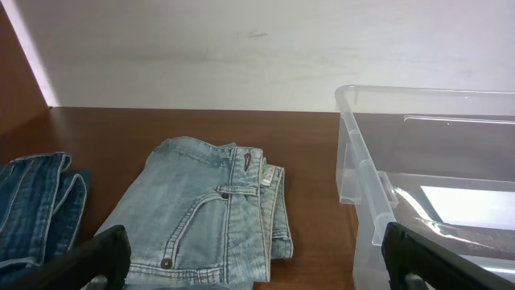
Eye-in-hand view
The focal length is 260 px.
Operator: how far away is the light blue jeans @ (199, 213) from the camera in this shot
Measure in centimeters.
Robot: 29.6
Operator: Robot, how far are your fingertips from the container @ (426, 161) (centimeters)?
Robot: 38.2
Operator: Please report the left/right offset of the light blue jeans @ (199, 213) from the gripper. Measure in centimeters.
Robot: left: 6.7
